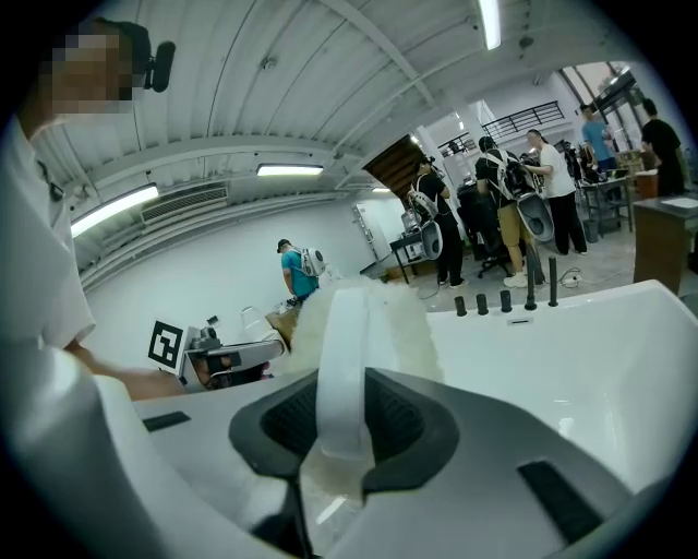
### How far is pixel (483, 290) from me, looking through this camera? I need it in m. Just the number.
1.623

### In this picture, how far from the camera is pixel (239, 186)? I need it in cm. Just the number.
217.8

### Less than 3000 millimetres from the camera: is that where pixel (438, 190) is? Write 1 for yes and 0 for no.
1

